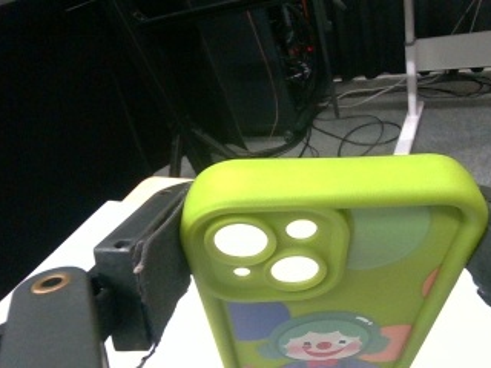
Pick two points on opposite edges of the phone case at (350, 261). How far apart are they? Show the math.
True size: about 6.9 cm
Endpoints: (191, 266), (467, 259)
Size in pixels = sqrt((467 - 191)^2 + (266 - 259)^2) = 276 px
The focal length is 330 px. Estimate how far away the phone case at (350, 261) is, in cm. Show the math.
Depth = focal length * true size / size in pixels = 330 * 6.9 / 276 = 8.2 cm
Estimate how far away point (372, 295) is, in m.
0.093
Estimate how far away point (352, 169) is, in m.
0.076
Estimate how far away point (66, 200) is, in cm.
114.8
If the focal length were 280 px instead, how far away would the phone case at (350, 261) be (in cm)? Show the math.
Depth = focal length * true size / size in pixels = 280 * 6.9 / 276 = 7.0 cm
